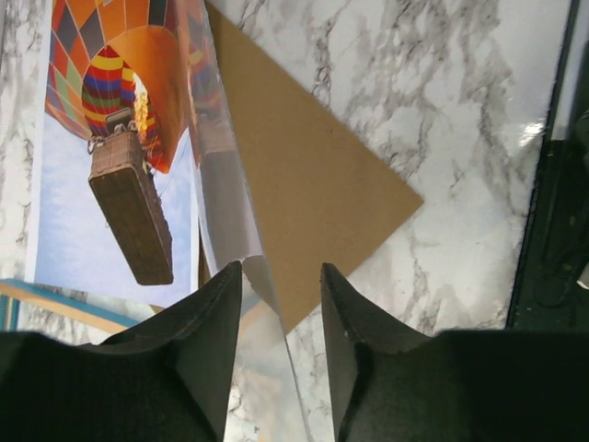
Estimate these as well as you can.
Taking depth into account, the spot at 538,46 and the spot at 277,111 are 24.0 centimeters apart.
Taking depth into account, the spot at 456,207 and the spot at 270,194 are 18.2 centimeters apart.
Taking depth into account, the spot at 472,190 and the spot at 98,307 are 46.0 centimeters apart.
